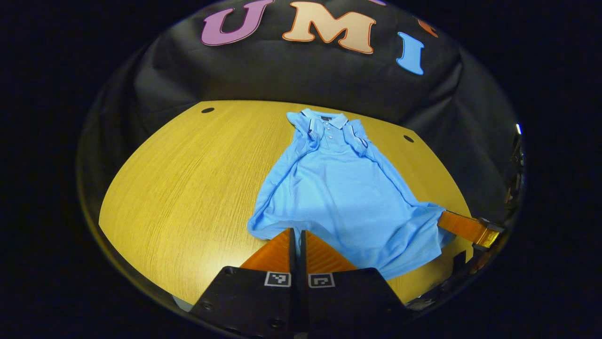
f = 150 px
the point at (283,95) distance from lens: 518 mm.
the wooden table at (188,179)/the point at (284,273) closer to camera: The point at (284,273).
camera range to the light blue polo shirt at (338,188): 252 mm.
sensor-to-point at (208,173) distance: 242 mm.
